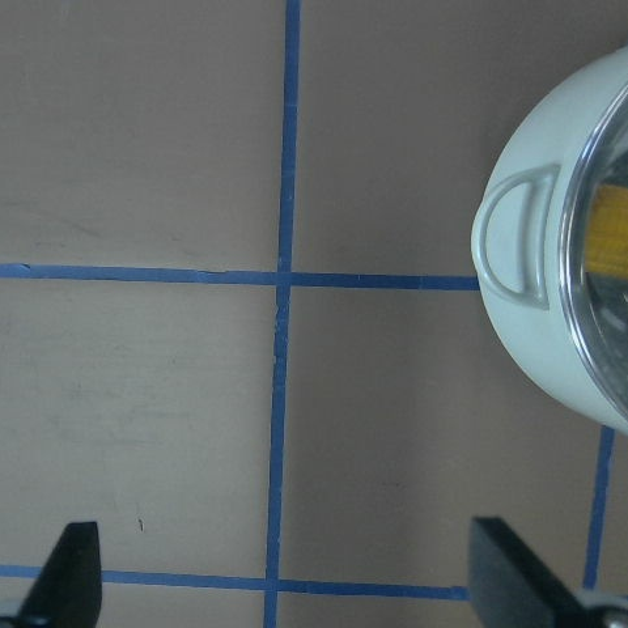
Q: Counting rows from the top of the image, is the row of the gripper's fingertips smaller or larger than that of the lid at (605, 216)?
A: larger
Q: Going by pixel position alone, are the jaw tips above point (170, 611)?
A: yes
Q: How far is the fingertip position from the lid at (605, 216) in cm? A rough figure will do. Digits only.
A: 28
